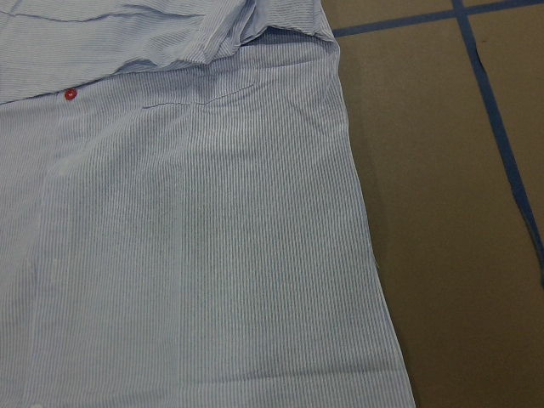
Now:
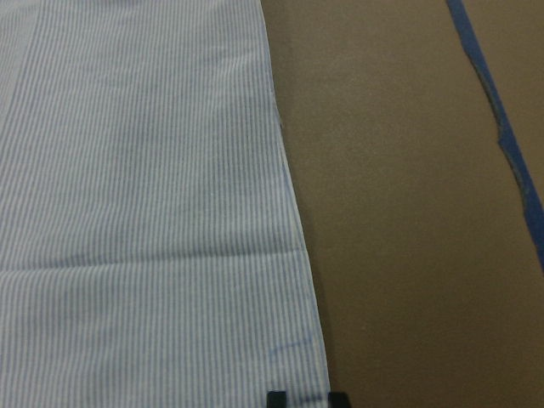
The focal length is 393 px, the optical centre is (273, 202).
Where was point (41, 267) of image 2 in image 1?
[227, 380]
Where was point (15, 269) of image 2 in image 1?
[211, 382]
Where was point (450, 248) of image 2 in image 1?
[505, 368]
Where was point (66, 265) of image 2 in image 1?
[244, 379]
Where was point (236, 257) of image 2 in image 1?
[358, 373]
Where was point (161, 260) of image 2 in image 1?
[307, 375]
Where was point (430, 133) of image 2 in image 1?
[489, 275]
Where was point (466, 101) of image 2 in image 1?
[515, 246]
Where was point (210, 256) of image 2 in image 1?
[340, 373]
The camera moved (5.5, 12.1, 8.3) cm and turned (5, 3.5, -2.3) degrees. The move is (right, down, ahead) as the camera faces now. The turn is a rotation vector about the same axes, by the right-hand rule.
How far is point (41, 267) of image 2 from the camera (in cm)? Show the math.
Same point in image 1: (227, 380)
Lens distortion: small
With the camera's turn undone = (227, 380) rotated by (-5, -3.5, 2.3) degrees = (192, 423)
Shift in y = 423 − 267 = 156 px
Pixels from centre = 423 − 202 = 221 px
Depth = (focal length × move down − pixels from centre × move ahead) / shift = (393 × 12.1 − 221 × 8.3) / 156 = (4755.3 − 1834.3) / 156 = 2921 / 156 = 18.7 cm
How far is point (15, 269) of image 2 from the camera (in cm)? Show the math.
Same point in image 1: (211, 382)
Lens distortion: small
With the camera's turn undone = (211, 382) rotated by (-5, -3.5, 2.3) degrees = (174, 425)
Shift in x = 174 − 15 = 159 px
Pixels from centre = 174 − 273 = -99 px
Depth = (focal length × move right − pixels from centre × move ahead) / shift = (393 × 5.5 − (-99) × 8.3) / 159 = (2161.5 − (-821.7)) / 159 = 2983.2 / 159 = 18.8 cm
